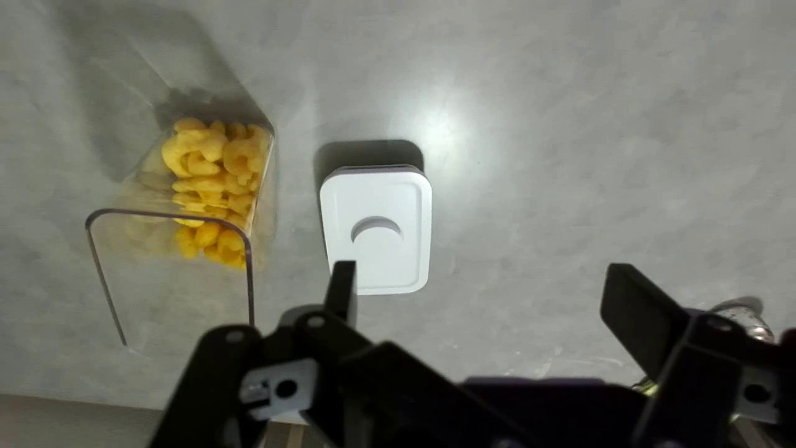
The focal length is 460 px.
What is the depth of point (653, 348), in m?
0.130
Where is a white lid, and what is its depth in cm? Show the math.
Position in the image: (374, 196)
Opposite edges: (324, 232), (430, 228)
Apparent size = sqrt((430 - 324)^2 + (232 - 228)^2) = 106 px
Actual size: about 10.7 cm
Distance from the camera = focal length * actual size / apparent size = 460 * 10.7 / 106 = 46.4 cm
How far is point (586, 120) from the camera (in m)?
0.423
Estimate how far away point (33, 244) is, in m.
0.488
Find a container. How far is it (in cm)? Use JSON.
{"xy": [178, 294], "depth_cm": 54.6}
